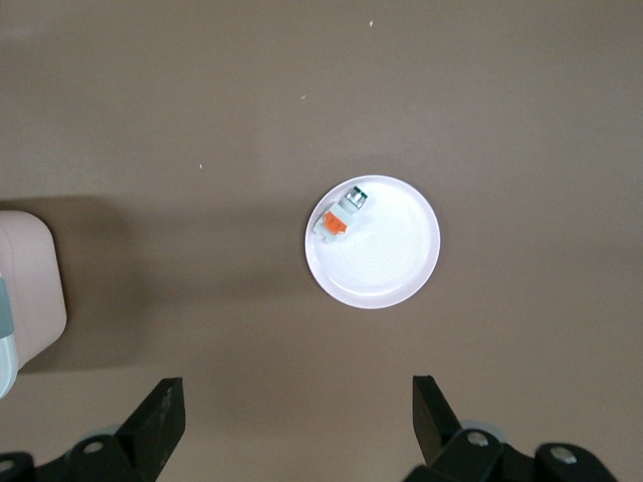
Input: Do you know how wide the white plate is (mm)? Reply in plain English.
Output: Around 185 millimetres, I'd say.
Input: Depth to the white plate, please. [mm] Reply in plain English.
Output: Roughly 552 millimetres.
